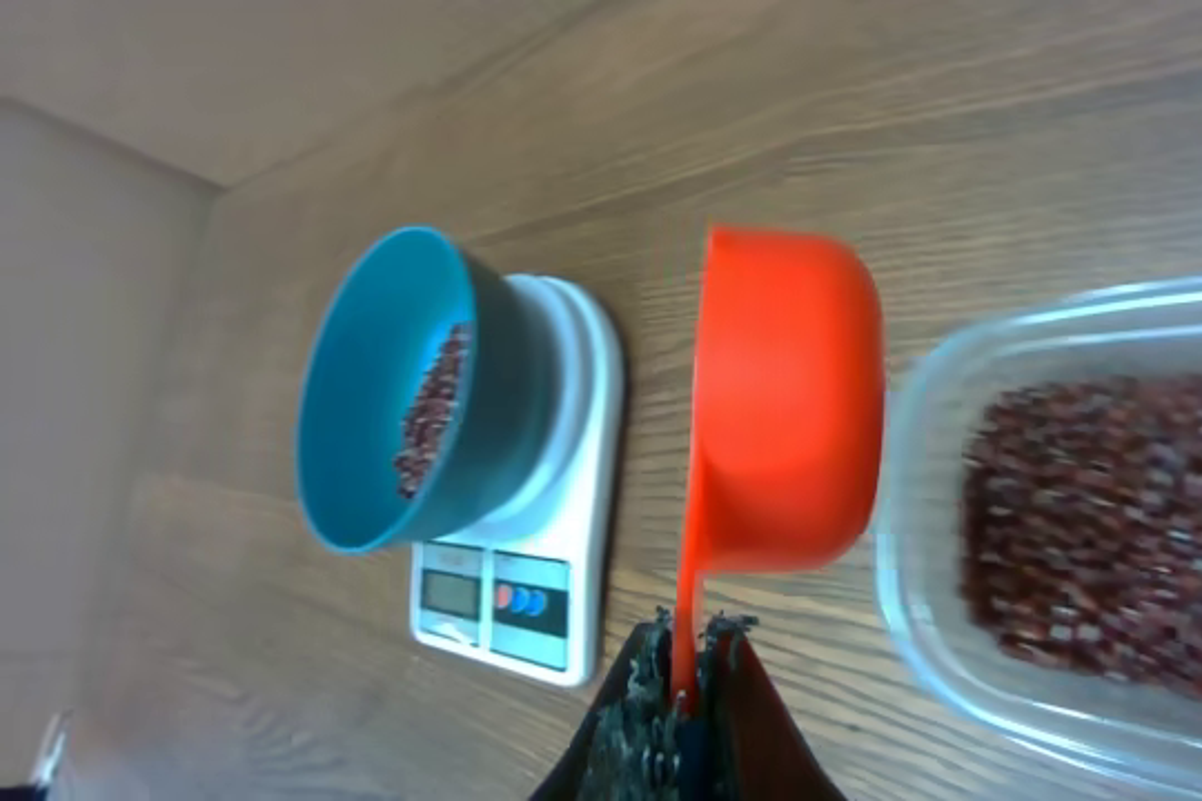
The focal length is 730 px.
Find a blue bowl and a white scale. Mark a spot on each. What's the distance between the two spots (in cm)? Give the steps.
Blue bowl: pixel (417, 290), depth ≈ 41.8 cm
White scale: pixel (506, 577), depth ≈ 39.4 cm
Difference in the image plane ≈ 17.1 cm
Depth difference = 41.8 - 39.4 = 2.4 cm
Total distance = √(difference in the image plane² + depth difference²) = √(17.1² + 2.4²) = 17.3 cm
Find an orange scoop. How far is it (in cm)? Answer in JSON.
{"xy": [789, 374], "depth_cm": 10.7}
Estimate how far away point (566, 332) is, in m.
0.380
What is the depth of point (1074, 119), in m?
0.280
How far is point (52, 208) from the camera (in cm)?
82.3
